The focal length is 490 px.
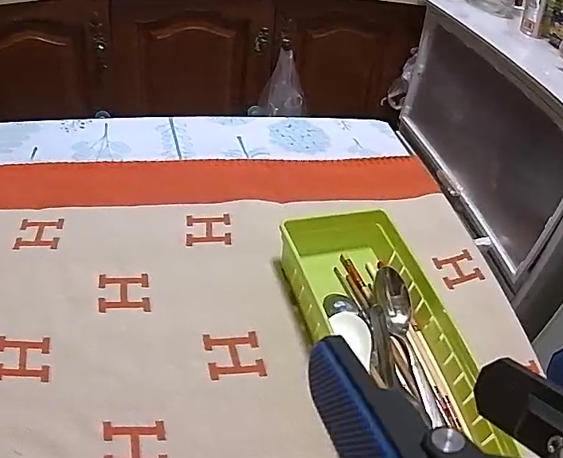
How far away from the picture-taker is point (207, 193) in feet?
1.788

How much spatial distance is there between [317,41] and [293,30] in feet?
0.224

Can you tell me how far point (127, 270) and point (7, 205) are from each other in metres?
0.169

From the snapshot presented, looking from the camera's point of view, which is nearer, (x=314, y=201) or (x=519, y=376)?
(x=519, y=376)

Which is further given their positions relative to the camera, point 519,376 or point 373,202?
point 373,202

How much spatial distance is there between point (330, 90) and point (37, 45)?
70.9 cm

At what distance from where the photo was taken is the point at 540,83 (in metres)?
0.739

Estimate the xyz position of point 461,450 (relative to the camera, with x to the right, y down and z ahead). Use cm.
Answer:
(3.5, 4.0, 7.9)

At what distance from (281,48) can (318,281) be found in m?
0.766

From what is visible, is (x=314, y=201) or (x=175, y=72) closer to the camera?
(x=314, y=201)

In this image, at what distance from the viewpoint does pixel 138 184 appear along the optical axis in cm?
54.0

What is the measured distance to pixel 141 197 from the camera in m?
0.525

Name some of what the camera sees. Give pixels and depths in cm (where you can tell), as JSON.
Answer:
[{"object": "steel cabinet", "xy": [501, 170], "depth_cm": 90.7}, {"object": "lime-green slotted utensil tray", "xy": [326, 232], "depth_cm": 49.1}, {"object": "white ceramic spoon", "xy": [353, 334]}]

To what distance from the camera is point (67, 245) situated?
0.452 metres

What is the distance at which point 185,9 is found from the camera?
96.3cm

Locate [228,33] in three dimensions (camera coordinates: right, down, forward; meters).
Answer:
(-0.103, -0.433, 1.029)

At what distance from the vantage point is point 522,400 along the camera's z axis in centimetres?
12.7

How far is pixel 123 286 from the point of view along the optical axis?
1.410 feet
